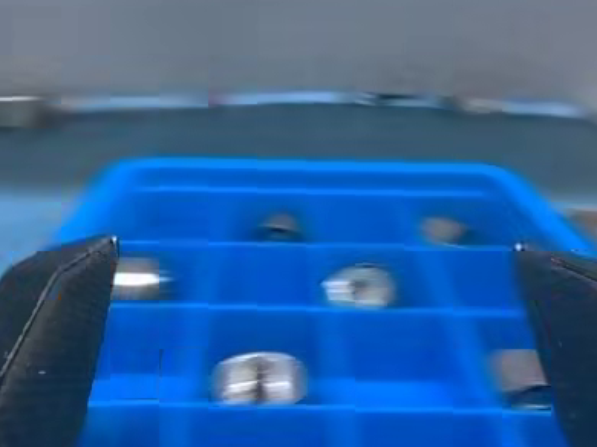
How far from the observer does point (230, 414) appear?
8.06 inches

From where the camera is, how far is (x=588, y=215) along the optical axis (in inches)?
14.55

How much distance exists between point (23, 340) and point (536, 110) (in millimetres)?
690

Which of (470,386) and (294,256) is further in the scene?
(294,256)

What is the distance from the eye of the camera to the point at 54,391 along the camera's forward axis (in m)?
0.074

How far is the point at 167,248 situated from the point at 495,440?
0.171 m

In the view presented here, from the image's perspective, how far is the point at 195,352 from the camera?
0.791 ft

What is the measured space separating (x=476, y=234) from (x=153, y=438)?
0.214 meters

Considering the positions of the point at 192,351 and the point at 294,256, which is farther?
the point at 294,256

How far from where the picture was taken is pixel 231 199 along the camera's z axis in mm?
350

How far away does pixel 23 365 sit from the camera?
6.6 centimetres

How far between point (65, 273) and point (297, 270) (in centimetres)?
22.7

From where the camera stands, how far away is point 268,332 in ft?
0.832

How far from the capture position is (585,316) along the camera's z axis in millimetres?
85

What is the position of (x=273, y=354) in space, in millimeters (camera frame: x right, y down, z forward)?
(-10, 51, 238)

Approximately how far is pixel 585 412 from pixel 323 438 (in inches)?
5.03

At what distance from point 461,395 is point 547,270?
5.87 inches

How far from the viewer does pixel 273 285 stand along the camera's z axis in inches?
11.85

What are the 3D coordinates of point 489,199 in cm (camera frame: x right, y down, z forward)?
(10.7, -1.4, 35.2)

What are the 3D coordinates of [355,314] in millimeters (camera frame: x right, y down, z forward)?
(23, 37, 255)
